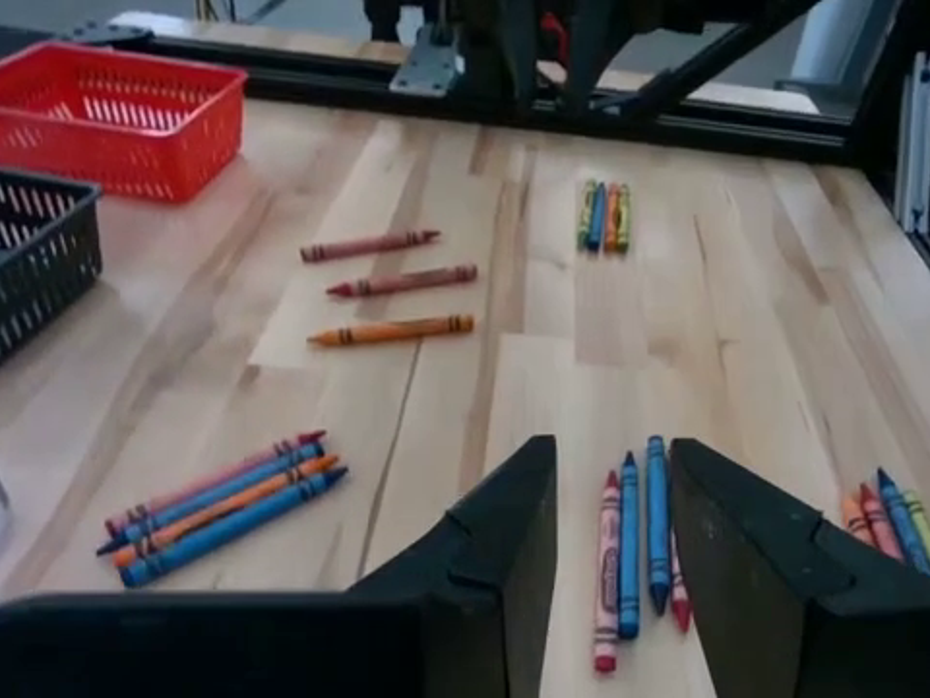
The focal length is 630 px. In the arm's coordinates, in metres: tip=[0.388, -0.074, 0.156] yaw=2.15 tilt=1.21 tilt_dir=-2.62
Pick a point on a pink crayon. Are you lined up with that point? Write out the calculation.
Pink crayon: at (607, 524)
Going straight down, the gripper lands: below the picture
Offset right in the picture ≈ 0.031 m
Offset up in the picture ≈ 0.092 m
Picture right, in the arm's axes = (cos(yaw), sin(yaw)) = (cos(2.15), sin(2.15)) = (-0.547, 0.837)
Picture up, in the arm's axes = (-sin(yaw), cos(yaw)) = (-0.837, -0.547)
Move = offset right · picture right + offset up · picture up = 0.031 · (-0.547, 0.837) + 0.092 · (-0.837, -0.547) = (-0.094, -0.024) m
Goal = tip + move = (0.388, -0.074) + (-0.094, -0.024) = (0.294, -0.098) m
Length of the move = √((-0.094)² + (-0.024)²) = 0.097 m
Lined up (within 0.02 m)? 0.097 ≥ 0.02, so no
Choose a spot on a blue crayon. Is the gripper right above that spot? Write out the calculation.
Blue crayon: at (216, 534)
Going straight down, the gripper lands: below the picture
Offset right in the picture ≈ -0.131 m
Offset up in the picture ≈ 0.075 m
Picture right, in the arm's axes = (cos(yaw), sin(yaw)) = (cos(2.15), sin(2.15)) = (-0.547, 0.837)
Picture up, in the arm's axes = (-sin(yaw), cos(yaw)) = (-0.837, -0.547)
Move = offset right · picture right + offset up · picture up = -0.131 · (-0.547, 0.837) + 0.075 · (-0.837, -0.547) = (0.009, -0.151) m
Goal = tip + move = (0.388, -0.074) + (0.009, -0.151) = (0.397, -0.225) m
Length of the move = √(0.009² + (-0.151)²) = 0.151 m
Lined up (within 0.02 m)? 0.151 ≥ 0.02, so no
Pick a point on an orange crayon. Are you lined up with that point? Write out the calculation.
Orange crayon: at (434, 326)
Going straight down, the gripper lands: below the picture
Offset right in the picture ≈ -0.063 m
Offset up in the picture ≈ 0.214 m
Picture right, in the arm's axes = (cos(yaw), sin(yaw)) = (cos(2.15), sin(2.15)) = (-0.547, 0.837)
Picture up, in the arm's axes = (-sin(yaw), cos(yaw)) = (-0.837, -0.547)
Move = offset right · picture right + offset up · picture up = -0.063 · (-0.547, 0.837) + 0.214 · (-0.837, -0.547) = (-0.145, -0.170) m
Goal = tip + move = (0.388, -0.074) + (-0.145, -0.170) = (0.243, -0.244) m
Length of the move = √((-0.145)² + (-0.170)²) = 0.223 m
Lined up (within 0.02 m)? 0.223 ≥ 0.02, so no
